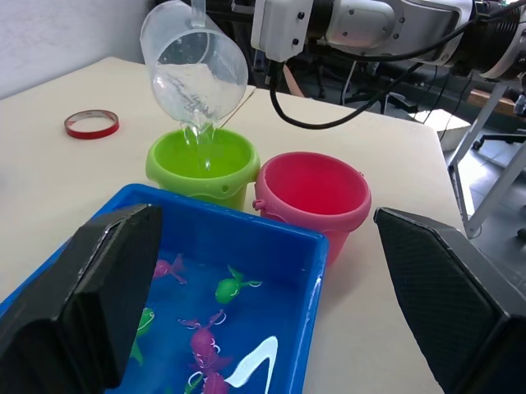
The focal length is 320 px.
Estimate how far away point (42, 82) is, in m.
0.66
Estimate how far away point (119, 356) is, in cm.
6.8
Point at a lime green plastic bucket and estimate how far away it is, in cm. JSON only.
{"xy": [201, 164], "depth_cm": 34.8}
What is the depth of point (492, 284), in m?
0.06
